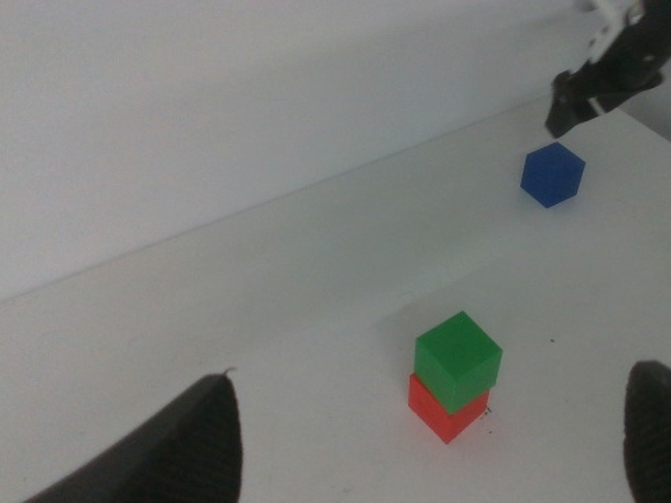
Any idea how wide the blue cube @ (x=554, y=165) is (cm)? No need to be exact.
It measures about 7 cm.
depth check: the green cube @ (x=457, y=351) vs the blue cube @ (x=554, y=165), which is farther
The blue cube lies farther out.
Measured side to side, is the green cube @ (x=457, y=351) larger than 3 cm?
yes
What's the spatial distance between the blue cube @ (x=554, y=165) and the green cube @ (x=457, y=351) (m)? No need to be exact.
My estimate is 0.33 m.
